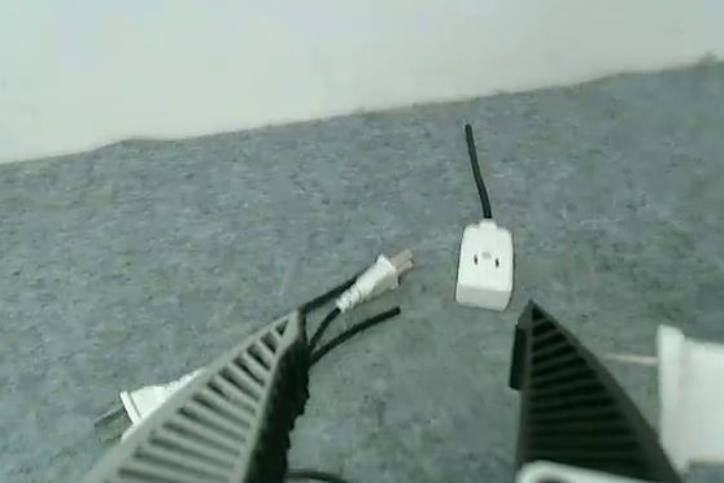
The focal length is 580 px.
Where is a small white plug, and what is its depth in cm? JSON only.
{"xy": [382, 275], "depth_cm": 33.2}
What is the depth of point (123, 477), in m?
0.08
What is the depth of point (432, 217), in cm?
39.3
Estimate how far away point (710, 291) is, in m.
0.34
